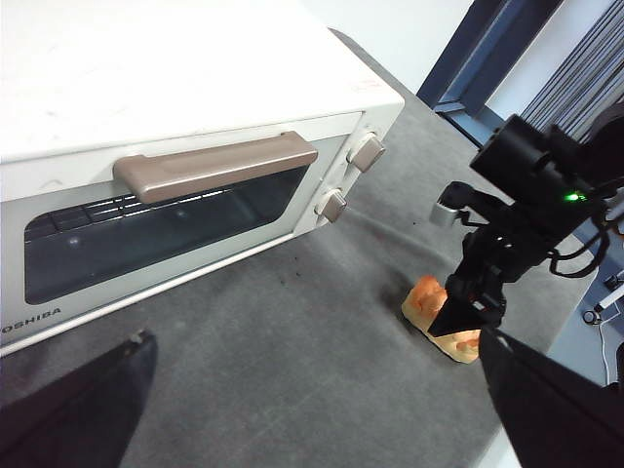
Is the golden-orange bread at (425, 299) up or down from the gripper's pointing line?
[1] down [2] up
1
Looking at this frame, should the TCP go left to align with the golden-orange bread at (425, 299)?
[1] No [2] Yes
1
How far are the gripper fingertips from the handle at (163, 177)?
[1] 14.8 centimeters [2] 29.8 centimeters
1
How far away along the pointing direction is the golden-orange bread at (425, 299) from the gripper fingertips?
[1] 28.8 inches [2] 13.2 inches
2
